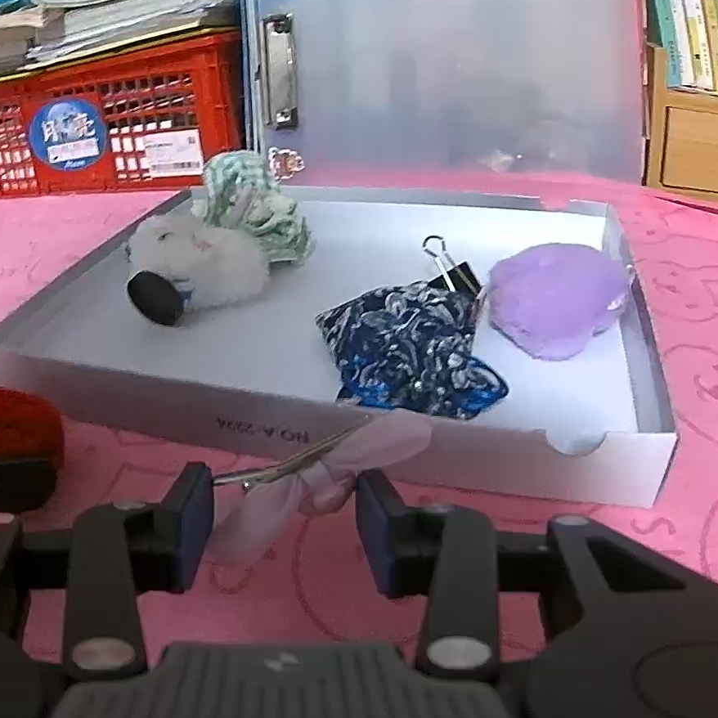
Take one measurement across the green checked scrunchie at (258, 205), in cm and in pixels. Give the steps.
Real size: about 8.2 cm
Opposite edges: (205, 169), (310, 238)
Size in the image = sqrt((310 - 205)^2 + (238 - 169)^2) = 126 px
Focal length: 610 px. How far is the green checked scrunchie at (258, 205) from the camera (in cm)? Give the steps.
Depth = focal length * real size / size in the image = 610 * 8.2 / 126 = 39.7 cm
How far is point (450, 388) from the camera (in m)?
0.227
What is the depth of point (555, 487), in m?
0.195
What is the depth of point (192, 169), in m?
0.563
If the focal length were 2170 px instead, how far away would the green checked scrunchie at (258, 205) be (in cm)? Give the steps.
Depth = focal length * real size / size in the image = 2170 * 8.2 / 126 = 141.2 cm
